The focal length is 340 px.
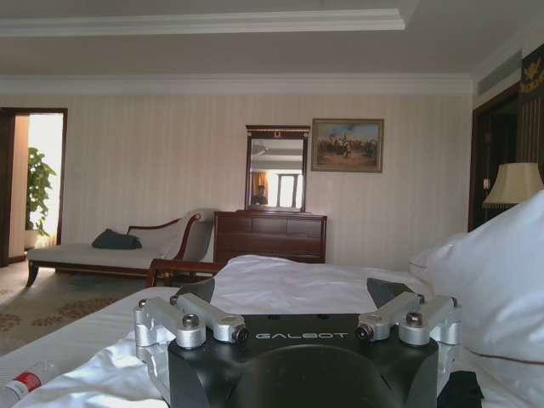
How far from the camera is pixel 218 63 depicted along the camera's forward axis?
11.410 ft

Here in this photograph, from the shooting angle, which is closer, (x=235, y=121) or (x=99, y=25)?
(x=99, y=25)

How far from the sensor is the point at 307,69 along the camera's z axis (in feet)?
11.58

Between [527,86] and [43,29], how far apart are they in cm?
411.6

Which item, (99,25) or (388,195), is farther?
(388,195)

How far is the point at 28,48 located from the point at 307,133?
2917 millimetres

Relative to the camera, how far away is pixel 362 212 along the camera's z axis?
3.60 meters

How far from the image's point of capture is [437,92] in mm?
3529

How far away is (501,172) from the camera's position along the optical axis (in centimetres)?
233.1

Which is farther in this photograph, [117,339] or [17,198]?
[17,198]

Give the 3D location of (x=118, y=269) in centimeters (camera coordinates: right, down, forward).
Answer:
(-150.1, 60.1, 323.2)

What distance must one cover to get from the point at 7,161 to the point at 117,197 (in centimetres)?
149.1

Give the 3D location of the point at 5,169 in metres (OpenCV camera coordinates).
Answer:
(-3.256, -0.467, 4.038)

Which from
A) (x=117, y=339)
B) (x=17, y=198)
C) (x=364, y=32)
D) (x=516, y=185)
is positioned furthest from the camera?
(x=17, y=198)

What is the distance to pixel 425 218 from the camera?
352.6cm

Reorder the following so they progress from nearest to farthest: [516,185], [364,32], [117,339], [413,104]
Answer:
[117,339] < [516,185] < [364,32] < [413,104]

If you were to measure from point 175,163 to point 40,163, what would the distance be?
2189 millimetres

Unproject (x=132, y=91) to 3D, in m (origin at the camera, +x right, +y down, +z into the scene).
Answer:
(-1.661, -1.373, 3.920)

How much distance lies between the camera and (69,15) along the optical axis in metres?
2.94

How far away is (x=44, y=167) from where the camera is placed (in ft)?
14.98

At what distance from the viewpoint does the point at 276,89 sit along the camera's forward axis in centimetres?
373.1

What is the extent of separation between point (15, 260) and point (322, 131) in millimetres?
4166

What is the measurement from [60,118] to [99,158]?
926 mm
